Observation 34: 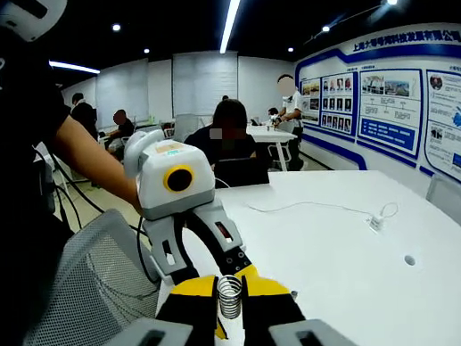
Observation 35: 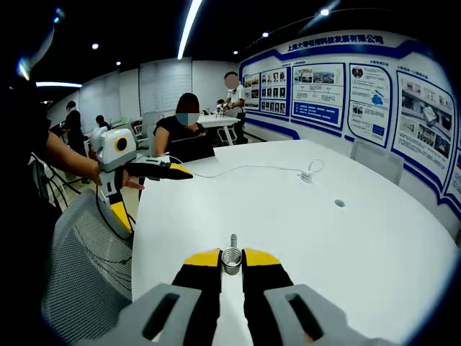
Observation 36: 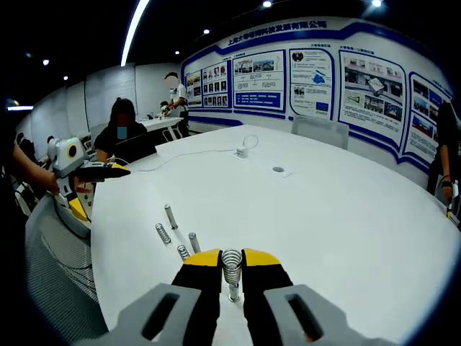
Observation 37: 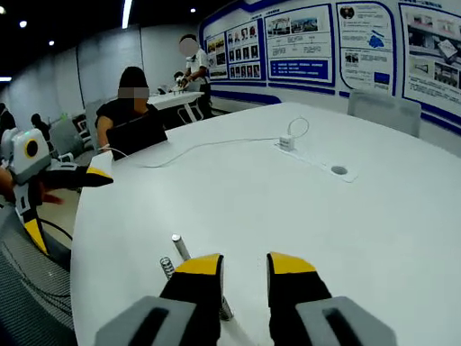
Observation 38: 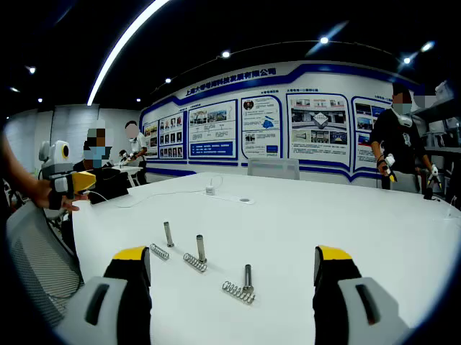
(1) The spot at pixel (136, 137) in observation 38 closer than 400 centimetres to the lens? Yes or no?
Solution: yes
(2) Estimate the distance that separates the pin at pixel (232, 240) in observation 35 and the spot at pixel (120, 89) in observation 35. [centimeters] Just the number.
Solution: 517
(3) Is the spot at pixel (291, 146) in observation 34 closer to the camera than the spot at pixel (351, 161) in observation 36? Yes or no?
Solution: no
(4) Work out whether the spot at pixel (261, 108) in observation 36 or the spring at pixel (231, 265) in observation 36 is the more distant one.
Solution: spot at pixel (261, 108) in observation 36
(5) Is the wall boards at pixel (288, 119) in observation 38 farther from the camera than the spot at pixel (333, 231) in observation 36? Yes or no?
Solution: yes
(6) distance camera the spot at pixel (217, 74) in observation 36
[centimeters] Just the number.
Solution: 280
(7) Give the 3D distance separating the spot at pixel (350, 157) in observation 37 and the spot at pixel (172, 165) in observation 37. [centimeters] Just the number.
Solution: 49
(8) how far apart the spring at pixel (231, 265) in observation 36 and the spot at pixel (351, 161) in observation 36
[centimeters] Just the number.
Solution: 77
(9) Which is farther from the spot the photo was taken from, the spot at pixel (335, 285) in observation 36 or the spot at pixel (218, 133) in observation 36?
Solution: spot at pixel (218, 133) in observation 36
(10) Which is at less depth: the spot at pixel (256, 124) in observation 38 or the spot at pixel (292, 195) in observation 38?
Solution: spot at pixel (292, 195) in observation 38
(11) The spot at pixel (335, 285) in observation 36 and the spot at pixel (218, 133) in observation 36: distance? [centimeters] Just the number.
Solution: 102
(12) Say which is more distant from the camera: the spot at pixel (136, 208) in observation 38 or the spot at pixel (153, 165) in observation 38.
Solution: spot at pixel (153, 165) in observation 38
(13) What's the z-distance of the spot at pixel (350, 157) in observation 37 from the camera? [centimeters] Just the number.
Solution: 44
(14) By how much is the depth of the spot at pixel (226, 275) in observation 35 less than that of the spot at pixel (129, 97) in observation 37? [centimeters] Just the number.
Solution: 71
